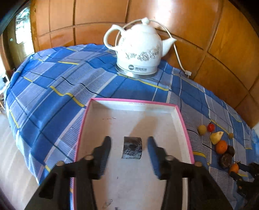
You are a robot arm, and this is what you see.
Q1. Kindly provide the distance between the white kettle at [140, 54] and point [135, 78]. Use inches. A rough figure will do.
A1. 3

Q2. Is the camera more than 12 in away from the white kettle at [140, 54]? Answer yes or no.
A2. No.

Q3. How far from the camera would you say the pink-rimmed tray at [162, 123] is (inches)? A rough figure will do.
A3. 8

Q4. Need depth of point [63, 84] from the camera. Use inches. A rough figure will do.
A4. 9

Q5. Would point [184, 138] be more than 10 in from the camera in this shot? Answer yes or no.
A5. No.

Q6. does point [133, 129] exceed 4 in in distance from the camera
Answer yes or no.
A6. Yes.

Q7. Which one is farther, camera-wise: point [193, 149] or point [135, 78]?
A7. point [135, 78]

